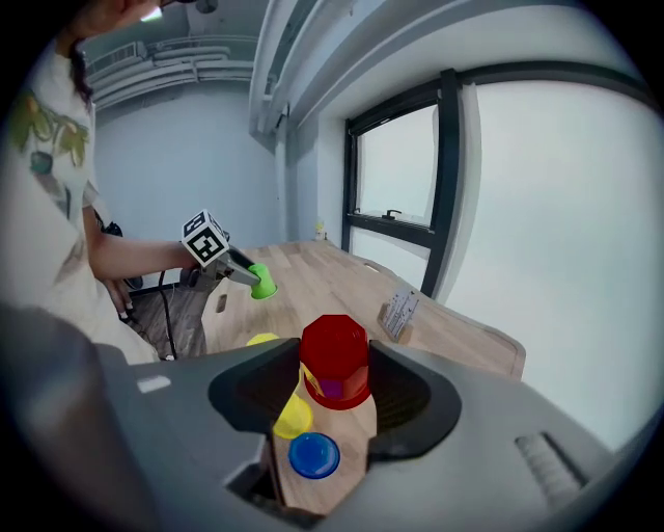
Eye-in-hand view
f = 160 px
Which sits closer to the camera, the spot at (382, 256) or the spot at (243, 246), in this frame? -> The spot at (382, 256).
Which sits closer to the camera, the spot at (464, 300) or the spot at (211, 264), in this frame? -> The spot at (211, 264).
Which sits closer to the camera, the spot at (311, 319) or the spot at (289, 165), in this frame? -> The spot at (311, 319).
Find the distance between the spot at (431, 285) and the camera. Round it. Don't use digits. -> Seventy-six centimetres.
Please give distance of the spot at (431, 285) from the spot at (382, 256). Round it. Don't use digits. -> Forty-eight centimetres.
